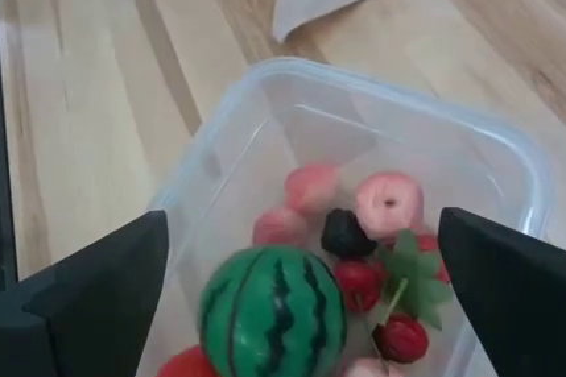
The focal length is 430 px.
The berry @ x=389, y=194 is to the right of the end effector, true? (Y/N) Y
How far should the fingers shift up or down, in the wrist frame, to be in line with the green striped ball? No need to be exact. Down 5 centimetres
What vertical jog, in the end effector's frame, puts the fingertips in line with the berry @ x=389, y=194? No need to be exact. Down 2 centimetres
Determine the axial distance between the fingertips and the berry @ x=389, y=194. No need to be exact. Roughly 6 centimetres
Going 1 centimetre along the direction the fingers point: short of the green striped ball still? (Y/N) Y
